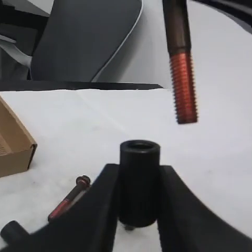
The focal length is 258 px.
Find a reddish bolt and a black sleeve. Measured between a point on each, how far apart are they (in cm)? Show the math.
Reddish bolt: pixel (181, 78), depth ≈ 10.5 cm
Black sleeve: pixel (139, 157), depth ≈ 10.4 cm
Difference across the image ≈ 3.6 cm
Depth difference = 10.5 - 10.4 = 0.1 cm
Total distance = √(difference across the image² + depth difference²) = √(3.6² + 0.1²) = 3.6 cm
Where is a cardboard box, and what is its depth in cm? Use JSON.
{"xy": [4, 159], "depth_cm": 29.6}
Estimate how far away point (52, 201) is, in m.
0.301
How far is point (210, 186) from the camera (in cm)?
43.9
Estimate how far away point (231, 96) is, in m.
0.759
